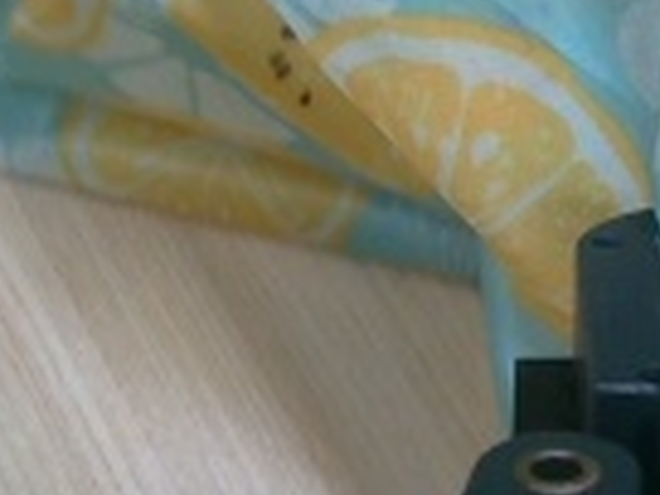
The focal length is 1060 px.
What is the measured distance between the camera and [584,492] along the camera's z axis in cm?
6.7

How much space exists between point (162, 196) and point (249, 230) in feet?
0.051

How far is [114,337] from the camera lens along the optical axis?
178 mm

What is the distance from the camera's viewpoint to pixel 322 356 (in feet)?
0.572

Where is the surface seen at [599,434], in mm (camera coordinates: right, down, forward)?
(21, 14, 79)

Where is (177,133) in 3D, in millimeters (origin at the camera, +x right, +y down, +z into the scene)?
(-24, -19, 184)

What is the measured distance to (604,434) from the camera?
3.10 inches

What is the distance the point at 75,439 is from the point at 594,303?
0.329ft

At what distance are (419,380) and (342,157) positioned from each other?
0.124ft

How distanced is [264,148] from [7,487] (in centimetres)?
6.3

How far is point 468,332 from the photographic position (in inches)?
6.90

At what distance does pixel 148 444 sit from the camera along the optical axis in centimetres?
16.8

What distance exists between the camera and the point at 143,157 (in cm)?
18.6

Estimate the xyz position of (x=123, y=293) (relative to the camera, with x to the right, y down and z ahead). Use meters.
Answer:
(-0.032, 0.007, 0.182)

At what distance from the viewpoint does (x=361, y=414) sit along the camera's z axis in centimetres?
16.9

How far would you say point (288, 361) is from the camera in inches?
6.85
